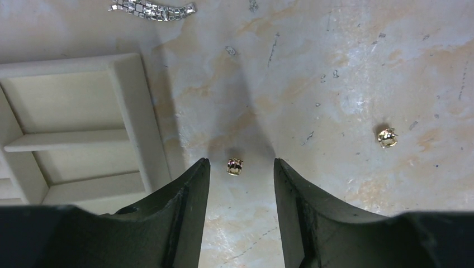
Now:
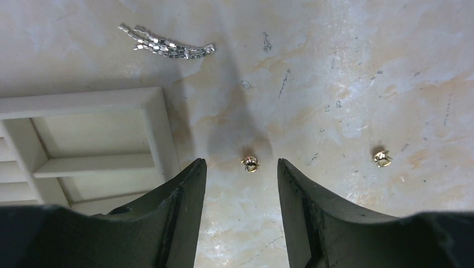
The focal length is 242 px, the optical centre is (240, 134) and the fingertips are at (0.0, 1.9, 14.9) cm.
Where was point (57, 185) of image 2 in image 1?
[34, 163]
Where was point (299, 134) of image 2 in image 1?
[292, 109]
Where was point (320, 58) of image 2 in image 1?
[312, 19]
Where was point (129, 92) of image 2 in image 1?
[103, 57]
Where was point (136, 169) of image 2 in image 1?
[116, 147]
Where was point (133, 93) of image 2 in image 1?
[107, 57]
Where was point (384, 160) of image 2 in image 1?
[390, 140]
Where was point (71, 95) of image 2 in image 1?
[43, 62]
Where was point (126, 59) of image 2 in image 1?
[100, 22]
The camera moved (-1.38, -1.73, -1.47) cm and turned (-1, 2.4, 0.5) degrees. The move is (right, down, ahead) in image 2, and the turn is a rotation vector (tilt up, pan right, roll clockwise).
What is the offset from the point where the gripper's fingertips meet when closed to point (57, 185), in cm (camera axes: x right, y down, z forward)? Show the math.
Match in image 1: (34, 163)
Lens distortion: small
Corrected for the turn = (34, 163) rotated by (1, -2.4, -0.5) degrees = (17, 162)
Disparity in x = 17 - 57 = -40 px
Pixels from centre = 17 - 240 = -223 px
Depth = (focal length × move right - pixels from centre × move ahead) / disparity = (242 × (-1.38) - (-223) × (-1.47)) / (-40) = (-333.96 - 327.81) / (-40) = -661.77 / (-40) = 16.5 cm
Right of the camera ≈ -12.6 cm
Down from the camera ≈ 3.6 cm
Offset = (right, down, depth) - fingertips = (-12.6, 3.6, 16.5) - (0.0, 1.9, 14.9) = (-12.6, 1.7, 1.6) cm
If I closed now, would that point be between the fingertips? no
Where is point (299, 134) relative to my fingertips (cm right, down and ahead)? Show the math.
Match in image 1: (292, 109)
Lens distortion: small
Corrected for the turn = (292, 109) rotated by (1, -2.4, -0.5) degrees = (281, 105)
Disparity in y = 105 - 134 = -29 px
Pixels from centre = 105 - 134 = -29 px
Depth = (focal length × move down - pixels from centre × move ahead) / disparity = (242 × (-1.73) - (-29) × (-1.47)) / (-29) = (-418.66 - 42.63) / (-29) = -461.29 / (-29) = 15.9 cm
Right of the camera = (x - centre x) × depth / focal length = (299 - 240) × 15.9 / 242 = 3.9 cm
Down from the camera = (y - centre y) × depth / focal length = (134 - 134) × 15.9 / 242 = 0.0 cm
Offset = (right, down, depth) - fingertips = (3.9, 0.0, 15.9) - (0.0, 1.9, 14.9) = (3.9, -1.9, 1.0) cm
If I closed now, would that point be between the fingertips? no
